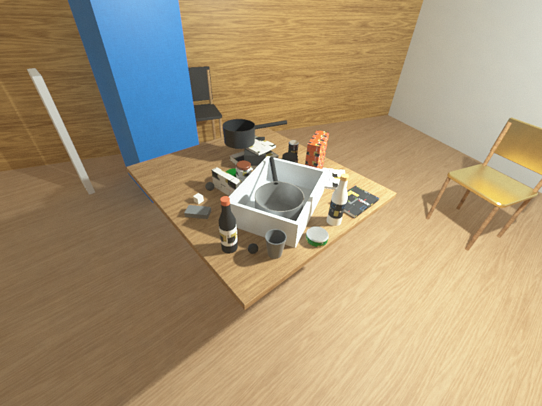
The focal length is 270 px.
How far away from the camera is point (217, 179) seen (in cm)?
126.4

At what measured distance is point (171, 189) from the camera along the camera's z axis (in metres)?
1.29

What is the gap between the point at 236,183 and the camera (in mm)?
1181

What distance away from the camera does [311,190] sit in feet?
4.32

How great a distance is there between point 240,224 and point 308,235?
27.3 centimetres

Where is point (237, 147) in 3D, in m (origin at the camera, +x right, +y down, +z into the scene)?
(-0.173, -0.288, 1.399)

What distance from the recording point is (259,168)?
4.065 ft

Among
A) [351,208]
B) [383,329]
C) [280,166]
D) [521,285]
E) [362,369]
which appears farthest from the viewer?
[521,285]

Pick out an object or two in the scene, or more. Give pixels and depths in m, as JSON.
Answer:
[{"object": "bottle", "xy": [338, 201], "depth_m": 1.051}, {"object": "box", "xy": [198, 212], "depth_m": 1.133}, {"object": "pot", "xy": [243, 137], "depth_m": 1.367}, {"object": "jar", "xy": [243, 170], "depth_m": 1.256}]

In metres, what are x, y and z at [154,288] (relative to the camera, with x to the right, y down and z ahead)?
(-0.748, 0.548, 1.734)

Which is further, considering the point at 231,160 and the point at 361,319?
the point at 361,319

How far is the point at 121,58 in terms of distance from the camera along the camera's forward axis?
172.4cm

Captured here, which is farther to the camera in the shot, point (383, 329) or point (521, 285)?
point (521, 285)

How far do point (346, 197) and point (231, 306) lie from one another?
3.416 feet

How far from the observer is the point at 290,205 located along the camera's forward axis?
1211 millimetres

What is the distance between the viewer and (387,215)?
2376 millimetres

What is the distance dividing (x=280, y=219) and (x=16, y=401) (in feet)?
4.95

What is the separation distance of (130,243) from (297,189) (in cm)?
150.5
